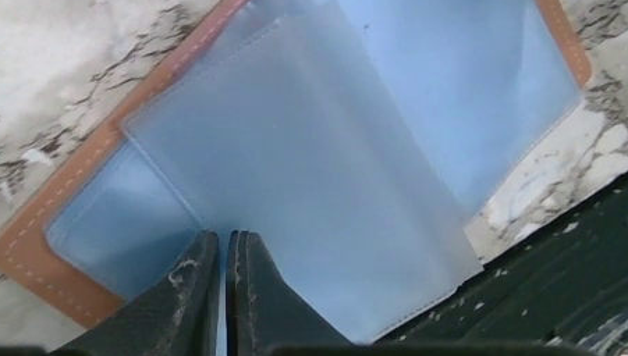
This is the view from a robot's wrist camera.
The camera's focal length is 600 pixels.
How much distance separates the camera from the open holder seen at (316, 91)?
Roughly 0.153 metres from the viewpoint.
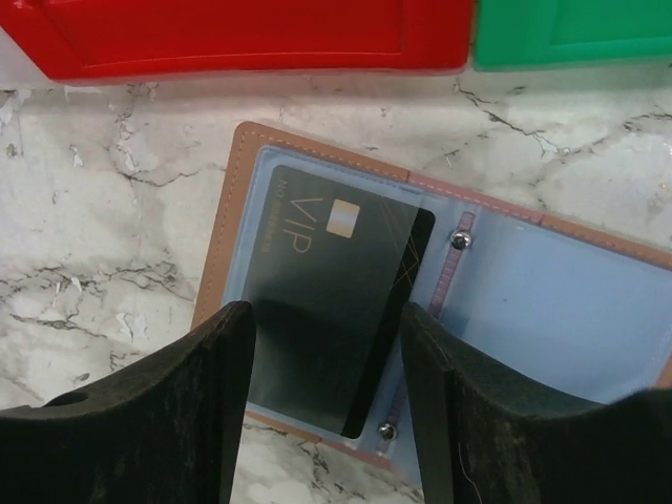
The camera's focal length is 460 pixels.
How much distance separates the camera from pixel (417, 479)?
Roughly 0.165 metres from the viewpoint.
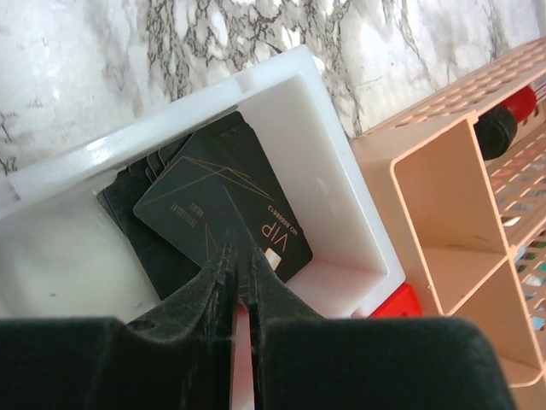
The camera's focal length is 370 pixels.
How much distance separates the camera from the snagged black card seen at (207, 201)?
Roughly 0.184 metres from the viewpoint.
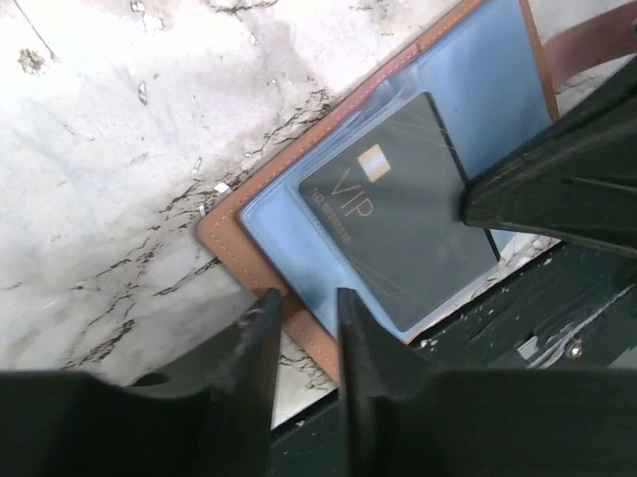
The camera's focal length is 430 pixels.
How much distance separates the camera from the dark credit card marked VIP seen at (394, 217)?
Roughly 0.163 metres from the viewpoint.
